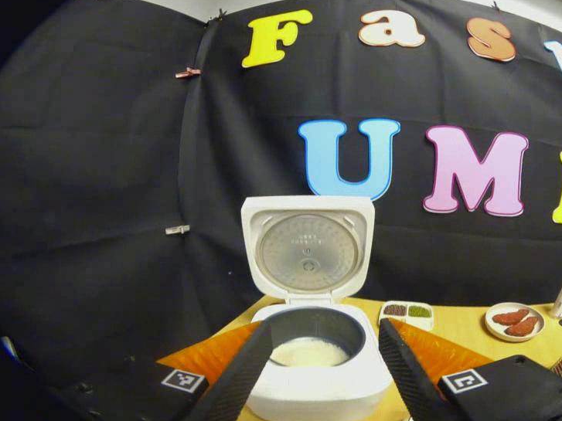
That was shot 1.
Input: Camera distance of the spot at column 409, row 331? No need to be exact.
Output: 111 mm.
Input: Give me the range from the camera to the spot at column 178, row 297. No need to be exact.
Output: 942 mm.
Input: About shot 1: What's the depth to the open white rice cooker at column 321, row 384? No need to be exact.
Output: 235 mm.
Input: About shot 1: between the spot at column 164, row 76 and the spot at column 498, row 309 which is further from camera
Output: The spot at column 164, row 76.
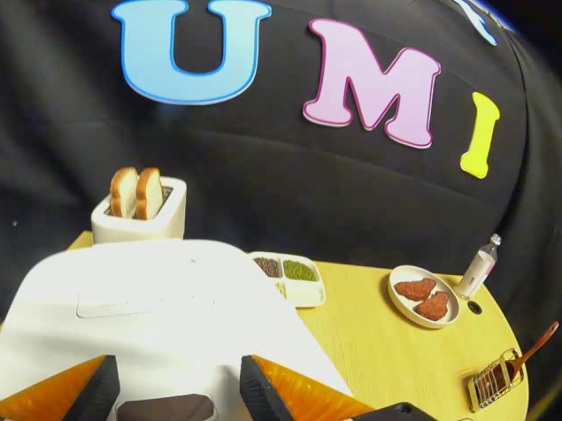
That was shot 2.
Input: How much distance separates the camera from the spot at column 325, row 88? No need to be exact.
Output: 547 mm.
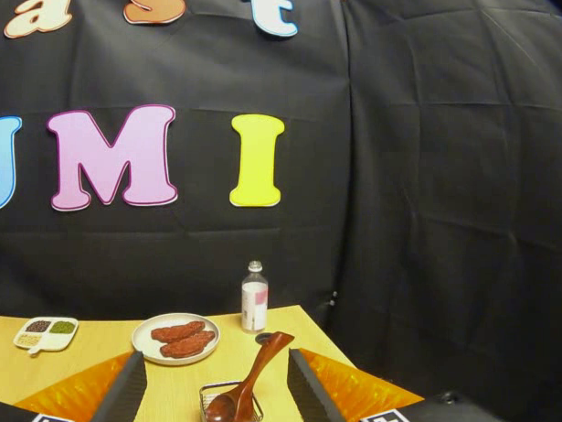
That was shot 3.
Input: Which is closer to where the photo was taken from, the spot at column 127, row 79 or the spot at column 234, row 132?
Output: The spot at column 127, row 79.
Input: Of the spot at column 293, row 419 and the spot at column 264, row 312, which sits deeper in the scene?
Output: The spot at column 264, row 312.
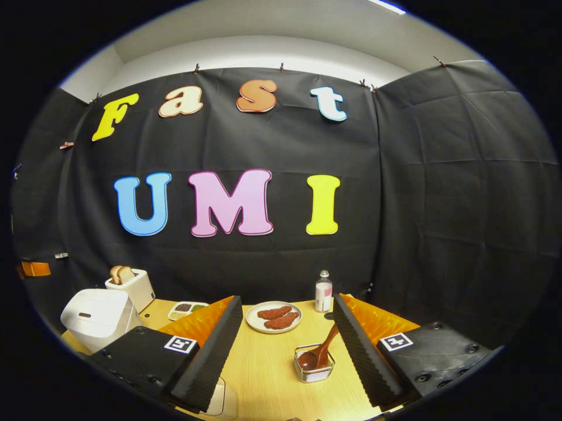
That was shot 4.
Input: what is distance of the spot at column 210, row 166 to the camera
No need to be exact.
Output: 728 mm.
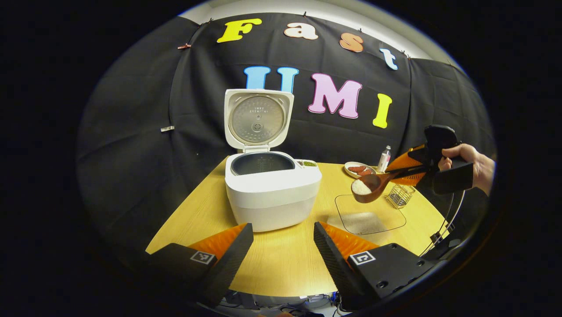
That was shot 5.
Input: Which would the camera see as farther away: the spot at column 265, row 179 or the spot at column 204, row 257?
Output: The spot at column 265, row 179.
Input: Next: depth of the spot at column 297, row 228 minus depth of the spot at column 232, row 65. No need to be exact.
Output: -256 mm.
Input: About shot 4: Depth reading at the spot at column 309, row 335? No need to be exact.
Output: 462 mm.
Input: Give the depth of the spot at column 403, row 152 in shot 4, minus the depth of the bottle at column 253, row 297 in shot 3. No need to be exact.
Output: 184 mm.
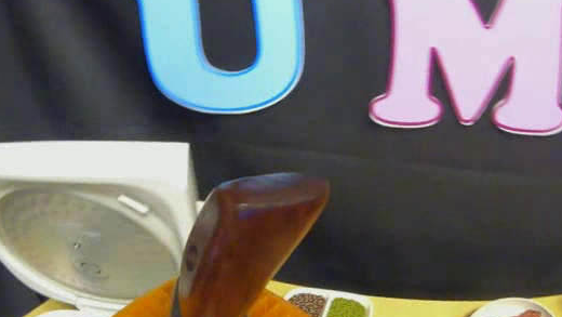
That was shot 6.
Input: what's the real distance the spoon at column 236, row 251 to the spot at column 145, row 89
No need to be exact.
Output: 598 mm.
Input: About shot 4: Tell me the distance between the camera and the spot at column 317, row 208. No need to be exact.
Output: 860 mm.
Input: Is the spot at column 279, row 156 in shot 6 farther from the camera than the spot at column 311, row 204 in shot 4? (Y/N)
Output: N.
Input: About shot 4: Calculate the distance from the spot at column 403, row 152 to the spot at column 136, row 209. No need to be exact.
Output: 1363 mm.
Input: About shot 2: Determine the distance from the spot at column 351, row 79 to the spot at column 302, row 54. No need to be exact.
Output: 117 mm.
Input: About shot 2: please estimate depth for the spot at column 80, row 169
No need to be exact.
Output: 505 mm.
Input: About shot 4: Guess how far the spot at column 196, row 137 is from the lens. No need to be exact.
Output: 709 mm.
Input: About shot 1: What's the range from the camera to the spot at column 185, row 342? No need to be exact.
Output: 936 mm.
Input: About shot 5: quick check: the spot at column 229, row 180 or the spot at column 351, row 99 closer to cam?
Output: The spot at column 229, row 180.
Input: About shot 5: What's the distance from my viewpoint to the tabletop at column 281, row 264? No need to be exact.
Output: 239 mm.
